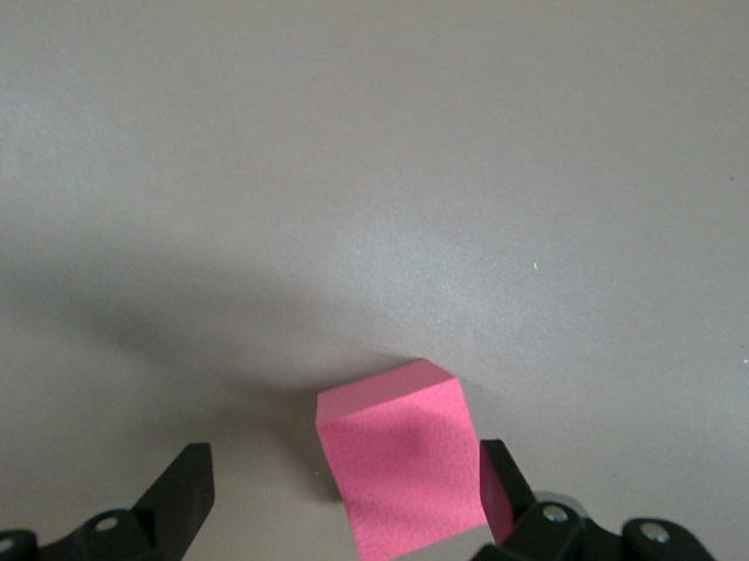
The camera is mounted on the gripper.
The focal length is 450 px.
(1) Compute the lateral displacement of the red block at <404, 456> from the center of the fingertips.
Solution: 0.022 m to the right.
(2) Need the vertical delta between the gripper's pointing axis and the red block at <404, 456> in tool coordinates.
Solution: 0.014 m down.
